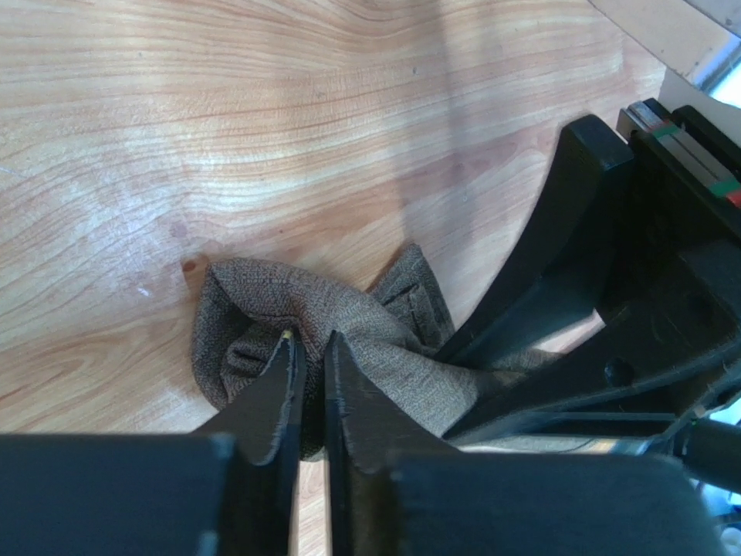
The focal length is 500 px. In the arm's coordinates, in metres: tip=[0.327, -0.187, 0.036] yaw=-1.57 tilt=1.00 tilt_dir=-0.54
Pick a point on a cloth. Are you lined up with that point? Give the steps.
Cloth: at (265, 298)
Going straight down, the gripper lands at: (262, 332)
Offset right in the image ≈ -0.008 m
Offset up in the image ≈ 0.014 m
Image right, in the arm's axes = (cos(yaw), sin(yaw)) = (cos(-1.57), sin(-1.57)) = (0.001, -1.000)
Image up, in the arm's axes = (-sin(yaw), cos(yaw)) = (1.000, 0.001)
Move = offset right × image right + offset up × image up = -0.008 × (0.001, -1.000) + 0.014 × (1.000, 0.001) = (0.014, 0.008) m
Goal = tip + move = (0.327, -0.187) + (0.014, 0.008) = (0.341, -0.179) m
Distance to move = √(0.014² + 0.008²) = 0.016 m
Lined up (within 0.02 m)? 0.016 < 0.02, so yes
